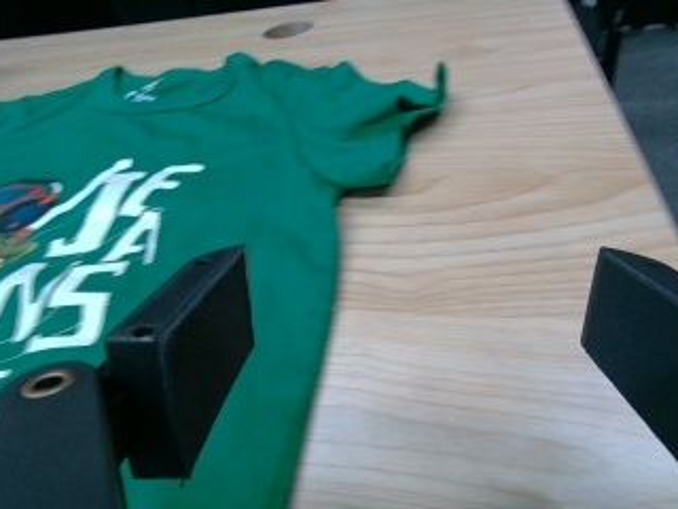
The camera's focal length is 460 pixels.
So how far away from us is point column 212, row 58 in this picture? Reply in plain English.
In camera coordinates, point column 212, row 58 has a depth of 0.420m.
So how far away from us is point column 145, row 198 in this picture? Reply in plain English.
In camera coordinates, point column 145, row 198 has a depth of 0.251m.
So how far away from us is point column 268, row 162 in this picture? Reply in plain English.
In camera coordinates, point column 268, row 162 has a depth of 0.256m.
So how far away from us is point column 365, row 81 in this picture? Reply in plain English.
In camera coordinates, point column 365, row 81 has a depth of 0.307m.
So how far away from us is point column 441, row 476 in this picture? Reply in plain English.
In camera coordinates, point column 441, row 476 has a depth of 0.122m.
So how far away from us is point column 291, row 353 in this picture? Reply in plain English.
In camera coordinates, point column 291, row 353 has a depth of 0.159m.
